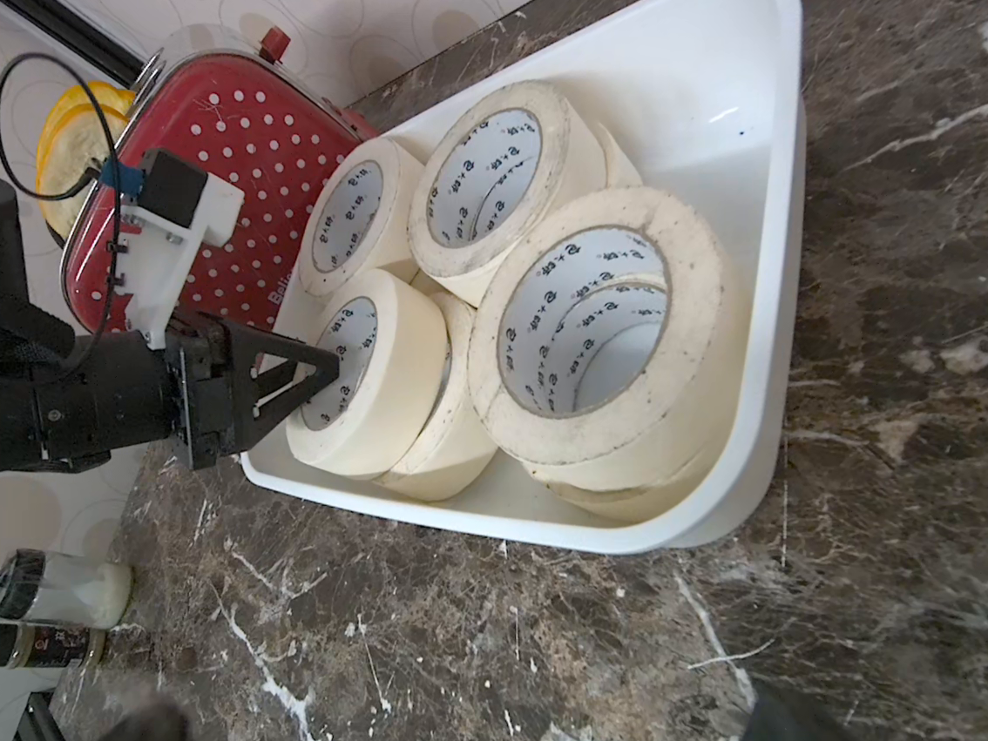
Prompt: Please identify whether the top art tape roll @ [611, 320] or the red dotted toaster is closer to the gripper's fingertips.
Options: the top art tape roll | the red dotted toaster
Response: the top art tape roll

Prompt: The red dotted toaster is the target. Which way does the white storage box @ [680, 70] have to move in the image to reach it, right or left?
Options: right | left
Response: left

